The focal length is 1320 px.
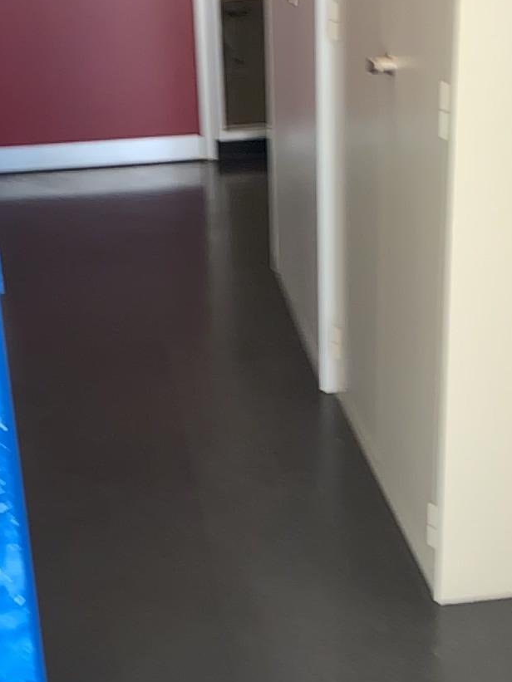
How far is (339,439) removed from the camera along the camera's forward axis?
3230mm

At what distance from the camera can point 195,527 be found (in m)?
2.86

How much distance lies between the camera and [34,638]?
227 centimetres

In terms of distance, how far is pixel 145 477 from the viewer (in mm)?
3069

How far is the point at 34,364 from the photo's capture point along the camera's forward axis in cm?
372

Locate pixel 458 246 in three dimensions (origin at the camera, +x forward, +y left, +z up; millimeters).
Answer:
(2288, -347, 162)

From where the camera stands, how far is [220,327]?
3931mm

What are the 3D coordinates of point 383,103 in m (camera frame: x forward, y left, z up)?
(2.68, -0.25, 0.47)

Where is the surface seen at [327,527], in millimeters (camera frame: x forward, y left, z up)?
(2849, -154, -403)

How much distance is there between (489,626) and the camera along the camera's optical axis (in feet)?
8.20

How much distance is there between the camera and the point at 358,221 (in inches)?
119

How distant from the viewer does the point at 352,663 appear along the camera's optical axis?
7.89ft
